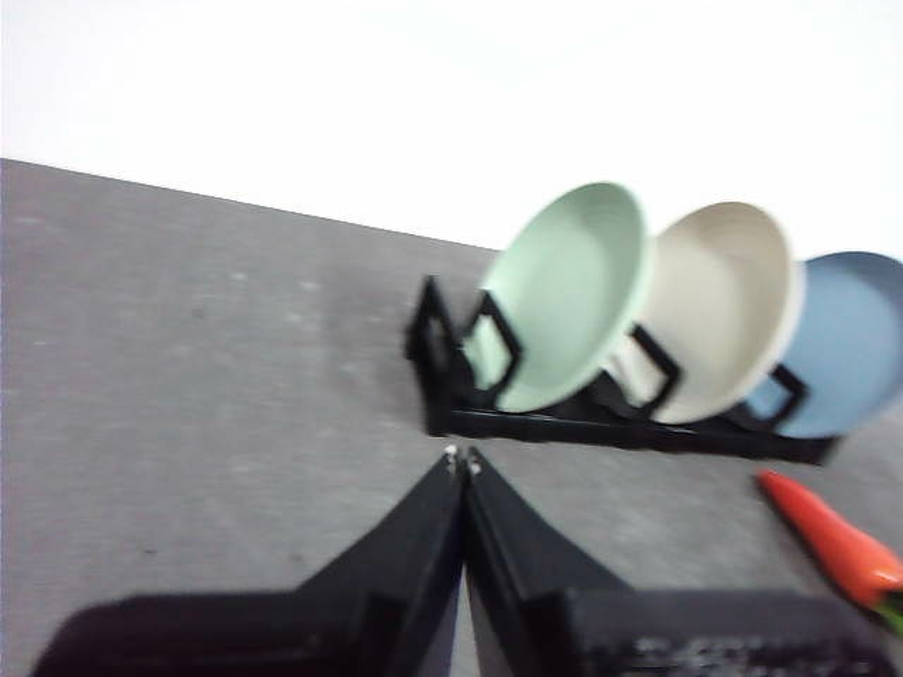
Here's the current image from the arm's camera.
(1) Compute the distance along the gripper's forward axis from the finger tips to the carrot at (861, 563). A rough figure will do.
Solution: 0.25 metres
(2) How much left-right adjustment before the fingers are lined up with the carrot at (861, 563)? A rough figure will do.
Solution: right: 0.28 metres
(3) What's the tool-frame vertical offset between the gripper's line and the carrot at (861, 563)? A rough figure will do.
Solution: down: 0.23 metres
